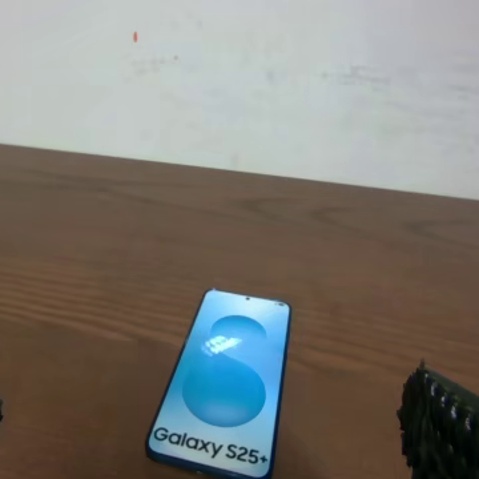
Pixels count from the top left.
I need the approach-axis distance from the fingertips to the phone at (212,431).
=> 0.11 m
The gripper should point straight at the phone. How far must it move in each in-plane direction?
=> right: 0.00 m and down: 0.15 m
